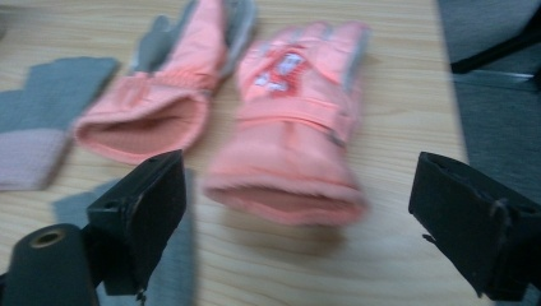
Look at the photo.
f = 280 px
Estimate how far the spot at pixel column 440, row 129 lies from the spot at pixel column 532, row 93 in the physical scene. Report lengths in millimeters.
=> 1189 mm
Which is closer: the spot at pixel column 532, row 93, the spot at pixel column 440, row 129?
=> the spot at pixel column 440, row 129
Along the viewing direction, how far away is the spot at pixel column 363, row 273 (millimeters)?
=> 163 mm
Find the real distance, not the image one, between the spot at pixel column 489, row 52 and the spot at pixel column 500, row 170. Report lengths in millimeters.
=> 452 mm
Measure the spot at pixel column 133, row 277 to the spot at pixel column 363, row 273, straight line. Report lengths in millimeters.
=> 137 mm
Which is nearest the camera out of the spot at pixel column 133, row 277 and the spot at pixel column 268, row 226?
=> the spot at pixel column 133, row 277
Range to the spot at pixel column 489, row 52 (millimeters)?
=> 1008 mm
